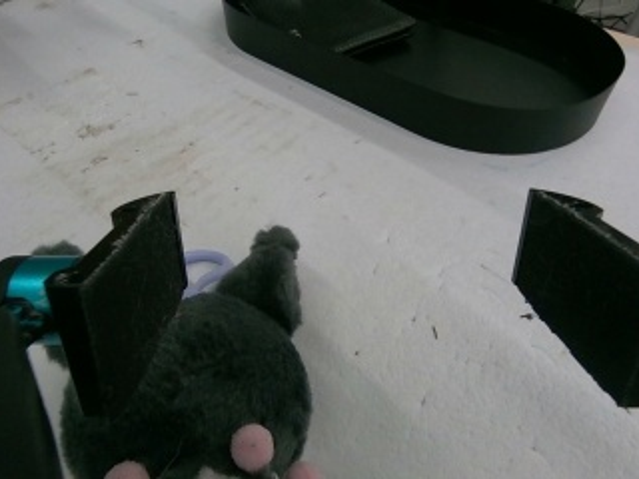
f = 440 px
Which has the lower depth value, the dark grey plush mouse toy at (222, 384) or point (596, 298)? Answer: point (596, 298)
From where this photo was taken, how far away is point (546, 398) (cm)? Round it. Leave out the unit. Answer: 15
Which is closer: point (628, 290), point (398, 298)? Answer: point (628, 290)
